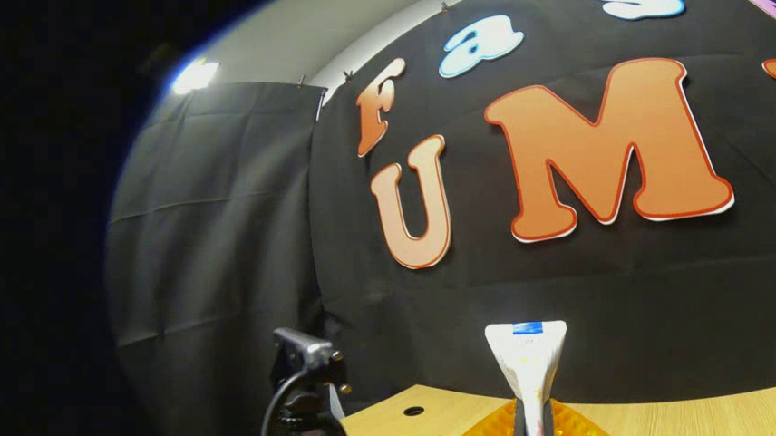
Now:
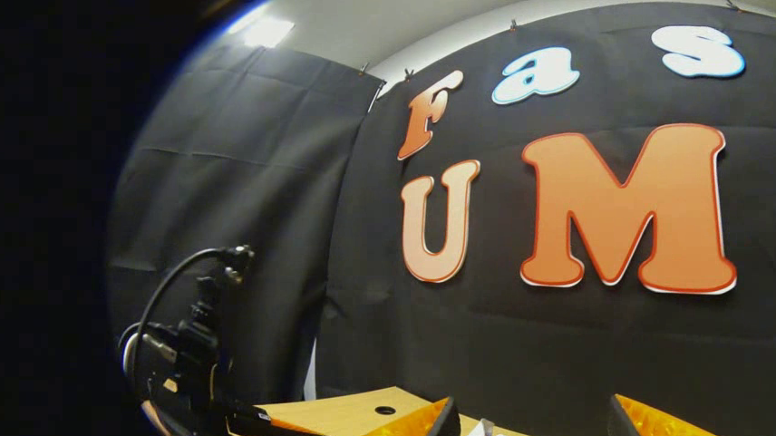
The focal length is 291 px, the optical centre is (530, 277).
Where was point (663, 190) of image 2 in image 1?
[637, 121]
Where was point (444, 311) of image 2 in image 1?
[444, 293]
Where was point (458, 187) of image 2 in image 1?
[427, 165]
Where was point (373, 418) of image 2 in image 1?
[407, 421]
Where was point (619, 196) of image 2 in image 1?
[594, 135]
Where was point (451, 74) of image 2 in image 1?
[392, 63]
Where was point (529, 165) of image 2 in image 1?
[495, 125]
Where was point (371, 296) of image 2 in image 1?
[368, 299]
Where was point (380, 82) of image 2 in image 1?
[321, 89]
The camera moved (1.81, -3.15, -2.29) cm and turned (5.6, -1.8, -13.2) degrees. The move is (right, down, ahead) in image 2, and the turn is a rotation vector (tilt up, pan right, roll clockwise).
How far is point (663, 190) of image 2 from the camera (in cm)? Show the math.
Match in image 1: (637, 121)
Lens distortion: too large to triangulate
Depth by eye: about 39.0 cm
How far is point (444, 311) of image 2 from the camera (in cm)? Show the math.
Match in image 1: (444, 293)
Lens distortion: small
Corrected for the turn = (444, 293) rotated by (-5.6, 1.8, 13.2) degrees = (449, 302)
Disparity in y = 302 - 311 = -9 px, too small to triangulate
Depth by eye: about 64.6 cm
